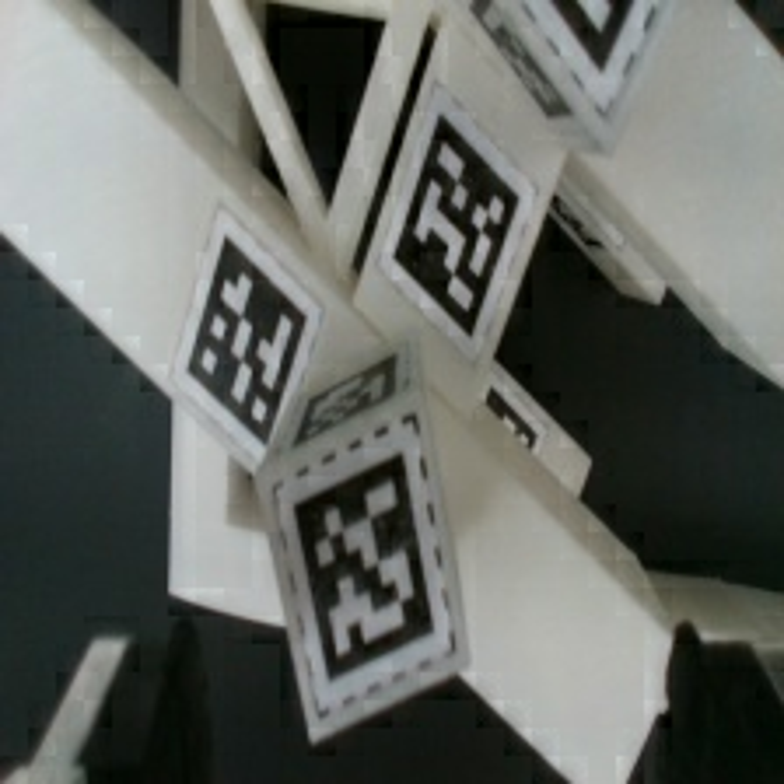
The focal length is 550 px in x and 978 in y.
<question>What's the tagged cube at pixel (365, 568)'s width?</question>
<answer>2.9 centimeters</answer>
<question>Estimate the camera's range to the tagged cube at pixel (365, 568).</question>
<answer>9.6 centimeters</answer>
